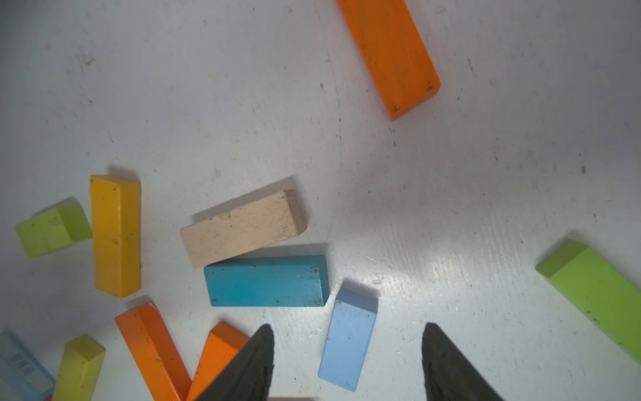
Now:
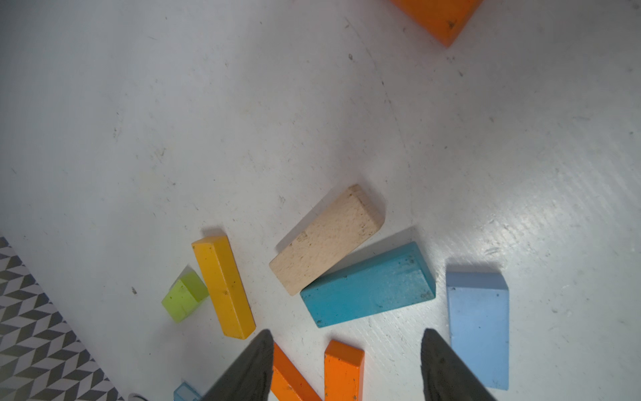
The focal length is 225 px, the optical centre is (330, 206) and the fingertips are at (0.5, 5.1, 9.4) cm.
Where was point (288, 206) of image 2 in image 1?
[221, 182]
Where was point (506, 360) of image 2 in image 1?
[360, 368]
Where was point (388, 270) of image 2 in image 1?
[293, 272]
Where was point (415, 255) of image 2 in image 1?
[319, 267]
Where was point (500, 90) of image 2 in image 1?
[415, 169]
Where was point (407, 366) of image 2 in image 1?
[284, 360]
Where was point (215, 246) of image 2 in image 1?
[122, 189]
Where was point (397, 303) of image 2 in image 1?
[292, 302]
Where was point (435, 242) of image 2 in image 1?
[339, 261]
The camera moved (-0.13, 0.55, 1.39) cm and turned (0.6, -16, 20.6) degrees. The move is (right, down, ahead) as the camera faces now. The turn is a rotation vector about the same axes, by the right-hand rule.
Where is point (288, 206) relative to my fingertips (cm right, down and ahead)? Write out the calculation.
Same point in image 1: (221, 182)
Lens distortion: small
Without the rotation = (221, 182) rotated by (-0.6, 16, -20.6) degrees = (289, 212)
Parallax in y = 212 - 206 = 6 px, too small to triangulate
Estimated depth: about 15.8 cm
Right of the camera = (x - centre x) * depth / focal length = (288 - 330) * 15.8 / 225 = -2.9 cm
Down from the camera = (y - centre y) * depth / focal length = (206 - 206) * 15.8 / 225 = 0.0 cm
Offset = (right, down, depth) - fingertips = (-2.9, 0.0, 15.8) - (0.5, 5.1, 9.4) = (-3.4, -5.1, 6.4) cm
Between the fingers? no
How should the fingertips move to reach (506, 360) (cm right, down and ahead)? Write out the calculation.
Same point in image 1: (360, 368)
Lens distortion: small, but non-square pixels can throw off triangulation
Estimated depth: about 11.5 cm
Right of the camera: about 9.0 cm
Down from the camera: about 7.4 cm
Offset = (right, down, depth) - fingertips = (9.0, 7.4, 11.5) - (0.5, 5.1, 9.4) = (8.5, 2.3, 2.1) cm
Between the fingers? no
